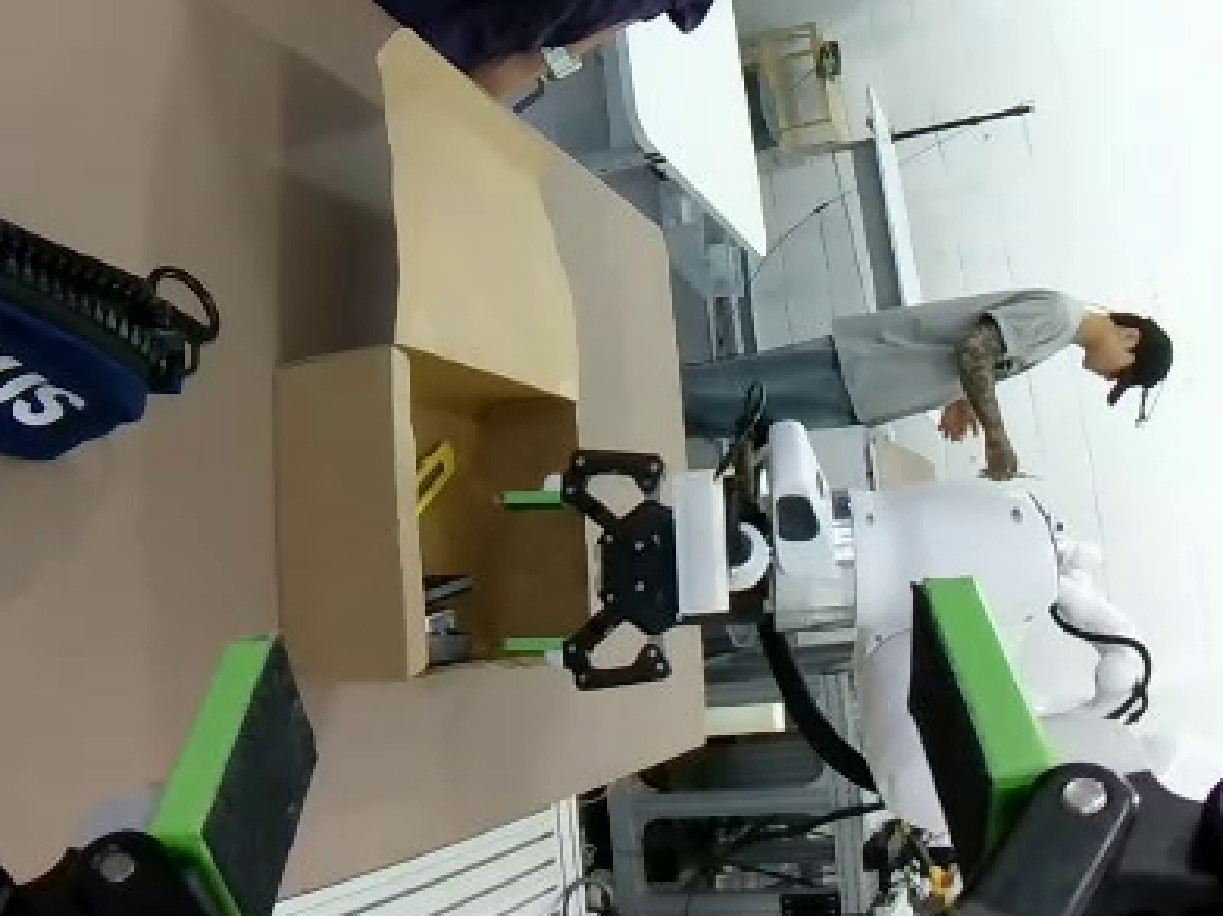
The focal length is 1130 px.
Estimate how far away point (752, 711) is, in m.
1.608
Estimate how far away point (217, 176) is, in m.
0.617
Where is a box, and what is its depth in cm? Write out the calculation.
Position in the image: (477, 364)
Edges: (400, 38), (434, 572)
Span in pixels = √((434 - 400)² + (572 - 38)²) = 535 px
True span ≈ 35.6 cm
Depth = focal length · true span / span in pixels = 1130 · 35.6 / 535 = 75.2 cm
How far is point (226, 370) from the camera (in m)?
0.599
